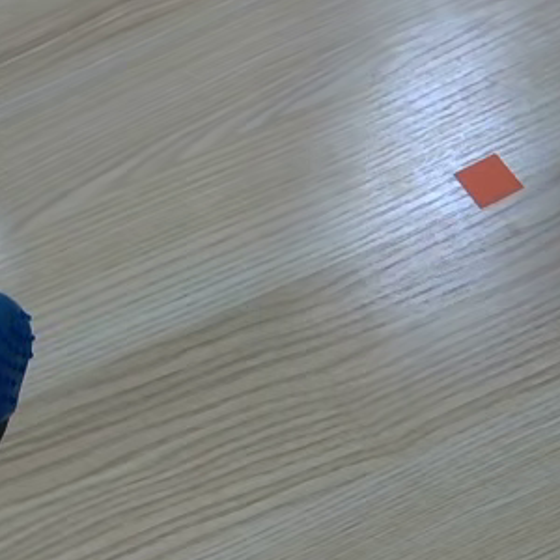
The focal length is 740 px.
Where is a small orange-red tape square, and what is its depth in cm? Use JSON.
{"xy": [490, 180], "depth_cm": 30.5}
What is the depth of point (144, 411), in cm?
29.8
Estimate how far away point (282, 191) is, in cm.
32.1
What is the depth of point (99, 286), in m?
0.321
